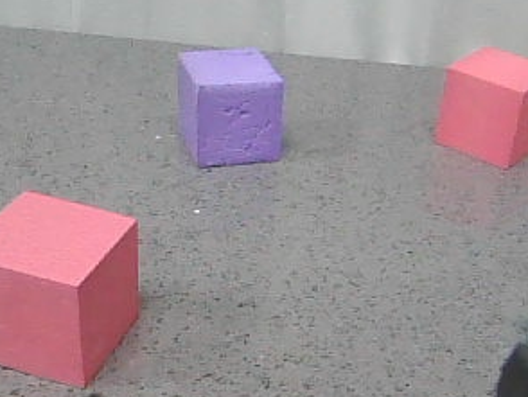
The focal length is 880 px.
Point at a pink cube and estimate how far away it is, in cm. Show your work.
Position in the image: (47, 277)
Opposite edges: (24, 370), (66, 201)
Apparent size = √((66 - 24)² + (370 - 201)²) = 174 px
Actual size ≈ 8.3 cm
Depth = focal length × actual size / apparent size = 880 × 8.3 / 174 = 42.0 cm
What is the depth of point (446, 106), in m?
0.64
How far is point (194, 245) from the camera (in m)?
0.52
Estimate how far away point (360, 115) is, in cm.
68.6
